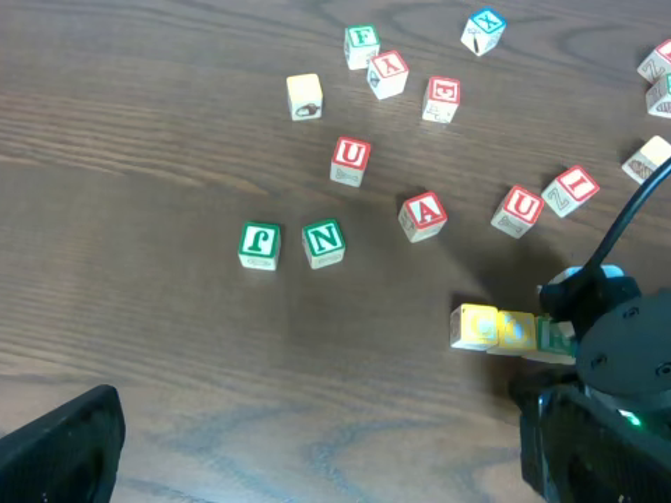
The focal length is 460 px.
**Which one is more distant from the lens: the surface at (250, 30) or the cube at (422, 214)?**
The surface at (250, 30).

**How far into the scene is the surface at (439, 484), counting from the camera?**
Approx. 34.2 cm.

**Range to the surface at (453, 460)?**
Approx. 34.9 cm.

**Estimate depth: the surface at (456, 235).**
Approx. 42.0 cm.

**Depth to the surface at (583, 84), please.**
Approx. 49.7 cm.

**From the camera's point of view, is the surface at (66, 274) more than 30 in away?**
No.

